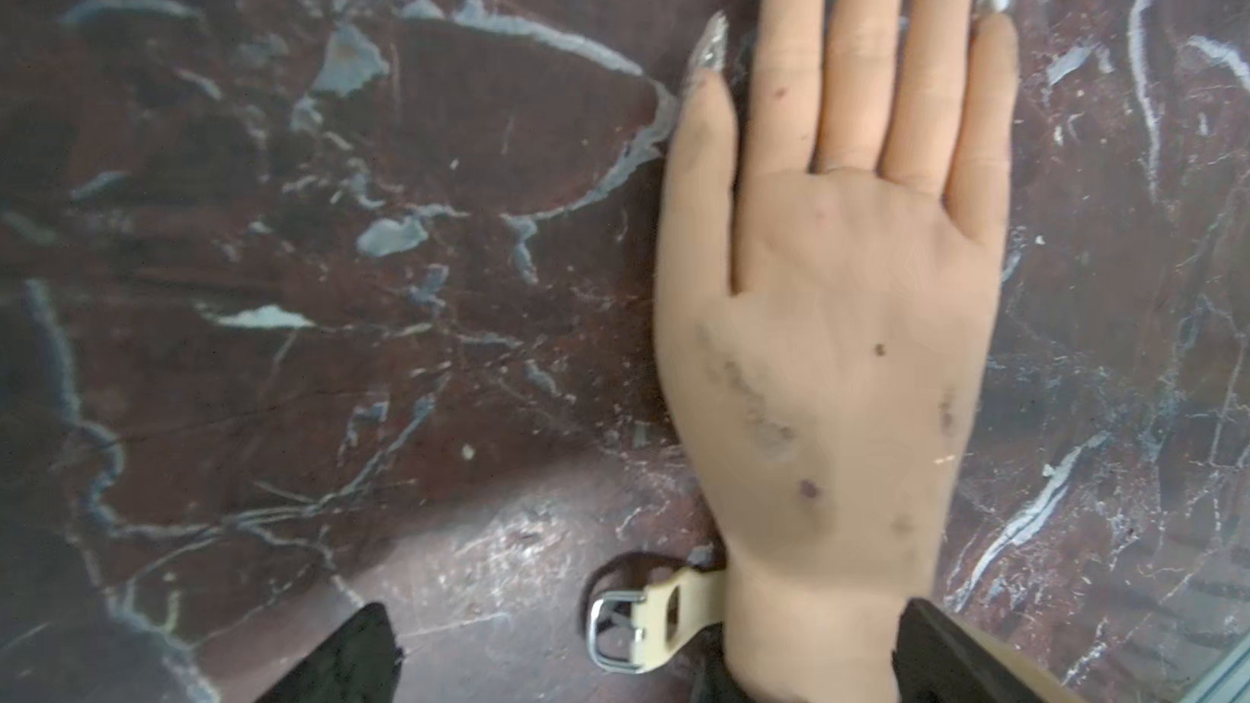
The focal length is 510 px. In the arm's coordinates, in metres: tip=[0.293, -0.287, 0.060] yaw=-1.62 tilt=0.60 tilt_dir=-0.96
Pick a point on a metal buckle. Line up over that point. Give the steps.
Metal buckle: pixel (612, 598)
Where the gripper would land: (564, 525)
Error right in the picture ≈ 0.013 m
Error up in the picture ≈ -0.023 m
Picture right, in the arm's axes = (cos(yaw), sin(yaw)) = (cos(-1.62), sin(-1.62)) = (-0.049, -0.999)
Picture up, in the arm's axes = (-sin(yaw), cos(yaw)) = (0.999, -0.049)
Move = error right · picture right + error up · picture up = 0.013 · (-0.049, -0.999) + (-0.023) · (0.999, -0.049) = (-0.024, -0.012) m
Goal = tip + move = (0.293, -0.287) + (-0.024, -0.012) = (0.269, -0.299) m
Distance to move = √((-0.024)² + (-0.012)²) = 0.027 m
Lined up to begin with (within 0.02 m)? 0.027 ≥ 0.02, so no
